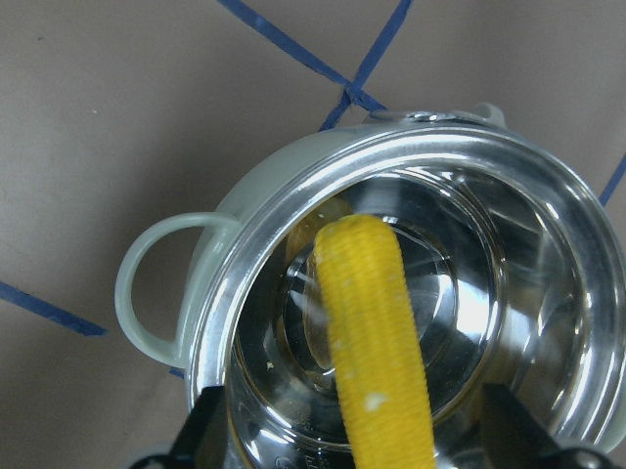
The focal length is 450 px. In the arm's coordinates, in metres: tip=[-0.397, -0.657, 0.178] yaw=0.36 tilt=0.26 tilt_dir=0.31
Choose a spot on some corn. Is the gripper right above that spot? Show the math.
Corn: at (373, 332)
Spot straight below the gripper: (282, 299)
Gap right in the picture ≈ 0.032 m
Gap up in the picture ≈ 0.001 m
Picture right, in the arm's axes = (cos(yaw), sin(yaw)) = (cos(0.36), sin(0.36)) = (0.936, 0.352)
Picture up, in the arm's axes = (-sin(yaw), cos(yaw)) = (-0.352, 0.936)
Move = gap right × picture right + gap up × picture up = 0.032 × (0.936, 0.352) + 0.001 × (-0.352, 0.936) = (0.030, 0.012) m
Target = tip + move = (-0.397, -0.657) + (0.030, 0.012) = (-0.367, -0.645) m
Length of the move = √(0.030² + 0.012²) = 0.032 m
Lined up (within 0.02 m)? 0.032 ≥ 0.02, so no
